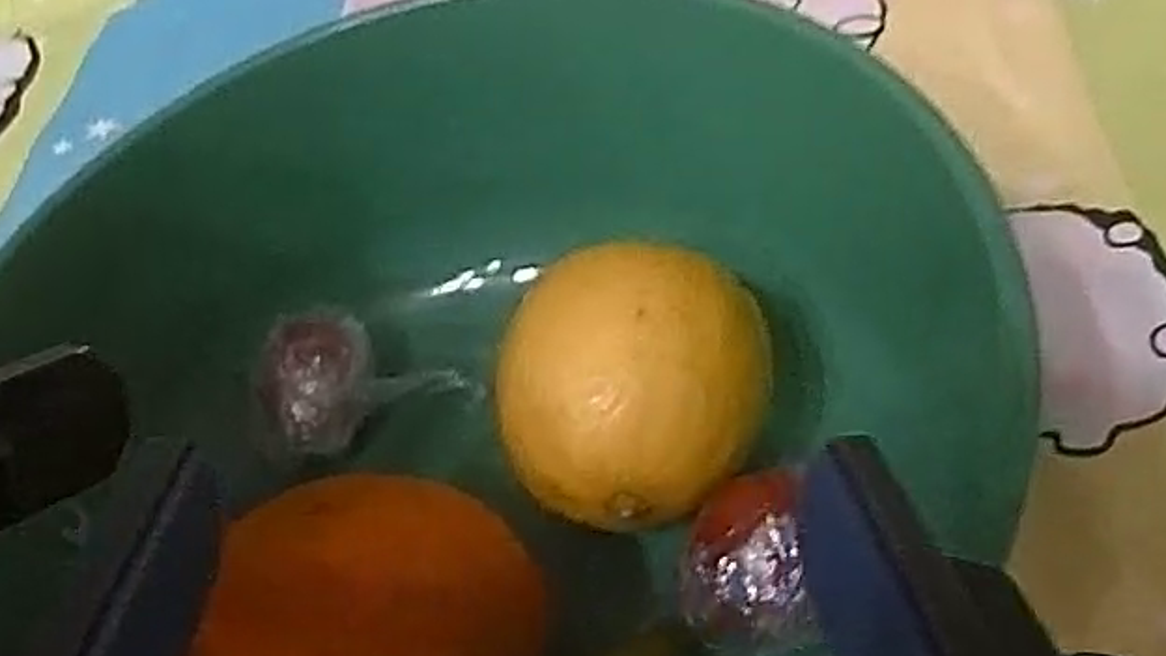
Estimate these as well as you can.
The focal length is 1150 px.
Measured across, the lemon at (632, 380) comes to 2.1 inches.
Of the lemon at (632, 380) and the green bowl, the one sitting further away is the green bowl.
